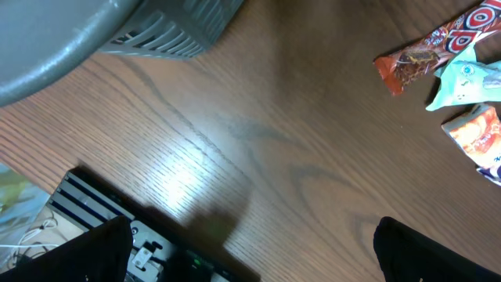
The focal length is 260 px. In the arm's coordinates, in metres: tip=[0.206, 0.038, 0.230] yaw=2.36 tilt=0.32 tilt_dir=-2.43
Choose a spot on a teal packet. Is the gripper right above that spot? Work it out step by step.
Teal packet: pixel (470, 84)
Spot straight below the gripper: (246, 141)
Offset right in the picture ≈ 0.251 m
Offset up in the picture ≈ 0.072 m
Picture right, in the arm's axes = (cos(yaw), sin(yaw)) = (cos(2.36), sin(2.36)) = (-0.710, 0.704)
Picture up, in the arm's axes = (-sin(yaw), cos(yaw)) = (-0.704, -0.710)
Move = offset right × picture right + offset up × picture up = 0.251 × (-0.710, 0.704) + 0.072 × (-0.704, -0.710) = (-0.229, 0.126) m
Goal = tip + move = (0.206, 0.038) + (-0.229, 0.126) = (-0.023, 0.164) m
Distance to move = √((-0.229)² + 0.126²) = 0.261 m
Lined up (within 0.02 m)? 0.261 ≥ 0.02, so no
